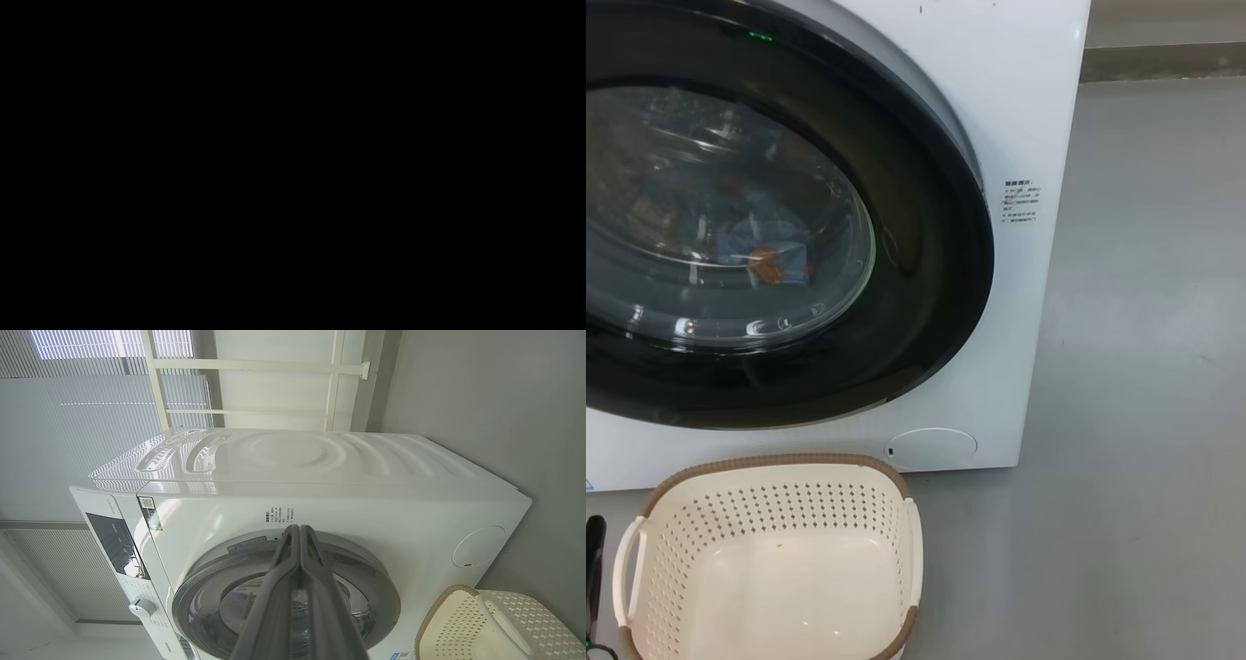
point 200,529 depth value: 0.379 meters
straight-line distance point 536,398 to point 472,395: 0.167 meters
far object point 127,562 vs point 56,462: point 56,462
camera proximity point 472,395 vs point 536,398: point 536,398
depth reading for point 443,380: 0.635 meters
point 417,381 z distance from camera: 0.767 meters
